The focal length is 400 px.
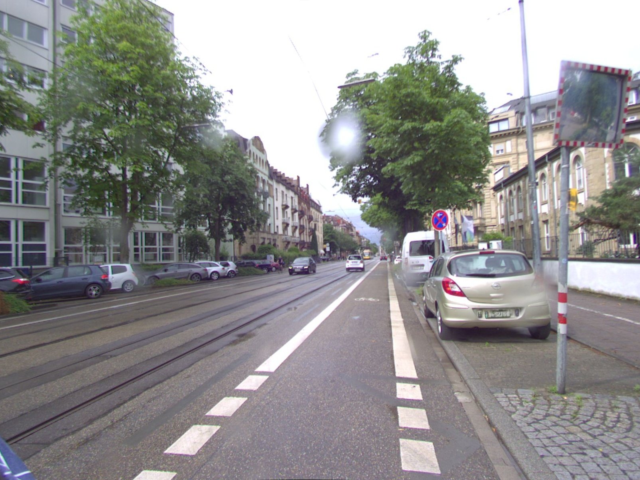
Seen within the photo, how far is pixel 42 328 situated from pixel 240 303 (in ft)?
17.9

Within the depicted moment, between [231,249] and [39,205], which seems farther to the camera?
[231,249]

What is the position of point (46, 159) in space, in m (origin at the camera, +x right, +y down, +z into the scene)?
(-17.42, -5.00, 24.85)

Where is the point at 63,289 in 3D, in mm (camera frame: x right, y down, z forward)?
(-10495, 1949, 16025)

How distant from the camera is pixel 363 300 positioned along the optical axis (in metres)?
12.5

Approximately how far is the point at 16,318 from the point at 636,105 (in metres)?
14.3

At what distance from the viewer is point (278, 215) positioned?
76536 millimetres

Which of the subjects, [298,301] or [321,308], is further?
[298,301]

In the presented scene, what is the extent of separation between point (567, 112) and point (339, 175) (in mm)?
32215

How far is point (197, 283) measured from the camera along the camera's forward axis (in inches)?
971

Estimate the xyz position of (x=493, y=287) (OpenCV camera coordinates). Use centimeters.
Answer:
(265, 71, 621)

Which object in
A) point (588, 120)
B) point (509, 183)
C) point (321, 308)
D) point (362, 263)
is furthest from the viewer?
point (509, 183)

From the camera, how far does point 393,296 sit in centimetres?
1374

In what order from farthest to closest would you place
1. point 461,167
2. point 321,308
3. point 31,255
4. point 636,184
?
point 31,255
point 636,184
point 461,167
point 321,308

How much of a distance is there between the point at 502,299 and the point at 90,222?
1259 inches

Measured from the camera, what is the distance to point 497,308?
6296mm

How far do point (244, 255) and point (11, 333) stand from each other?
45.1 meters

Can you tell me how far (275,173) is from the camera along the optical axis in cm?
7568

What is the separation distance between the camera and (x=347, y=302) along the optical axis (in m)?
11.7

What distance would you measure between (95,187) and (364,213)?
48438mm

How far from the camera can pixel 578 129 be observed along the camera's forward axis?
3.68 metres

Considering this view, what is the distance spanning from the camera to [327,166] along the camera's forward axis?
30.4 meters

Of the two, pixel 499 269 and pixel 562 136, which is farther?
pixel 499 269
